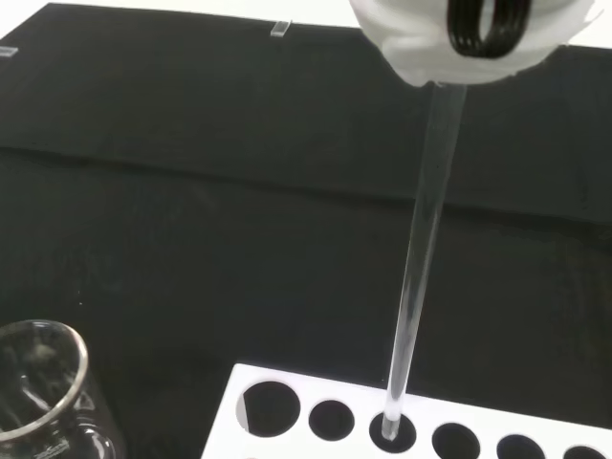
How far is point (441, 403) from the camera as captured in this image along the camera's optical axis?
0.280 metres

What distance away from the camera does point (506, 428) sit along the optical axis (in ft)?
0.885

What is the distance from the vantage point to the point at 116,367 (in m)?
0.398

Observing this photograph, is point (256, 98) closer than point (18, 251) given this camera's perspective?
No

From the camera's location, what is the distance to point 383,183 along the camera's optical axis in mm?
539

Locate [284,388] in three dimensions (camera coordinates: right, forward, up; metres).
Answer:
(-0.012, 0.290, -0.079)

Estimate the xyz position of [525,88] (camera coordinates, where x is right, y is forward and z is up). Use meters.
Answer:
(0.243, 0.660, 0.159)

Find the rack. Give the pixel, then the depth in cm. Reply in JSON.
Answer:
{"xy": [316, 387], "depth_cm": 28.6}

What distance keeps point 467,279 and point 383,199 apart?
11.0cm

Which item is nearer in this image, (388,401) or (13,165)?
(388,401)

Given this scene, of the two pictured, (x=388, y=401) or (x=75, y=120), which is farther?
(x=75, y=120)

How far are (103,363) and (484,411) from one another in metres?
0.254

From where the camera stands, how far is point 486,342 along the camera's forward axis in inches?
16.17

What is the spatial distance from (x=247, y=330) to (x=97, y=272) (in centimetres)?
13.5

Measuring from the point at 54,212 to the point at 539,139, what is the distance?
46.4 cm

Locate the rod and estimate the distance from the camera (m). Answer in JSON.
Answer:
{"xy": [423, 258], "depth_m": 0.200}

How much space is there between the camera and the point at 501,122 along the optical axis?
61.0cm

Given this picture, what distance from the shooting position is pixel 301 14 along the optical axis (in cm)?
80.4

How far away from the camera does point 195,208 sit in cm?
51.4
